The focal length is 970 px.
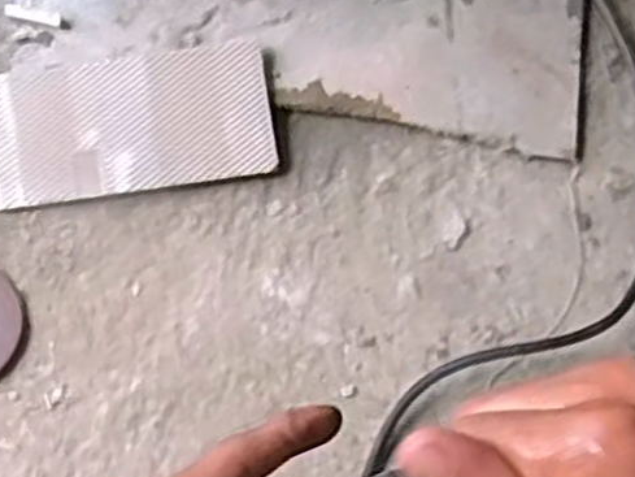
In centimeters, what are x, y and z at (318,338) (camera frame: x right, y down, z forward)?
(0.0, 7.6, 75.6)

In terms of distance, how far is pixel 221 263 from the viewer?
2.492 ft

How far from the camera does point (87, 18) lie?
775mm

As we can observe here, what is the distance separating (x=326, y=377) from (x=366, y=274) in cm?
8.5

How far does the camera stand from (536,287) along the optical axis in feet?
2.562

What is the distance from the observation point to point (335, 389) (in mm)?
751

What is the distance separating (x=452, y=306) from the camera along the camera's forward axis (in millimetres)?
771

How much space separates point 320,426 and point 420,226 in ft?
1.456

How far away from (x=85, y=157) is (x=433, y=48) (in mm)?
297

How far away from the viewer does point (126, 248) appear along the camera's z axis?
0.759m

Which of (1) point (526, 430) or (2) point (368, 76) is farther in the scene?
(2) point (368, 76)

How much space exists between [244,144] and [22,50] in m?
0.195

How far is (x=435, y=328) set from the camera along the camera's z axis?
76.5cm

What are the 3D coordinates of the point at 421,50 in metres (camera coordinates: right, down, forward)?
(0.085, -0.155, 0.799)

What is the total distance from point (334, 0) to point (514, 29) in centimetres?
15.2

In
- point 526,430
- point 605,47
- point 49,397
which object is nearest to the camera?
point 526,430

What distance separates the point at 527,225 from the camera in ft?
2.583

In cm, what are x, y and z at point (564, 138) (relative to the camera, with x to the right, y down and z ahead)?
(20.0, -8.2, 79.8)

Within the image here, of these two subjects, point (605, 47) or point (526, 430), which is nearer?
point (526, 430)

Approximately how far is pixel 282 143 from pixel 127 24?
16.1 cm

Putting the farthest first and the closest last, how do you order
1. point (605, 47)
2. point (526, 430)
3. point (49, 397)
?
point (605, 47) → point (49, 397) → point (526, 430)

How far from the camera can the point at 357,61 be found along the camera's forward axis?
2.598 ft
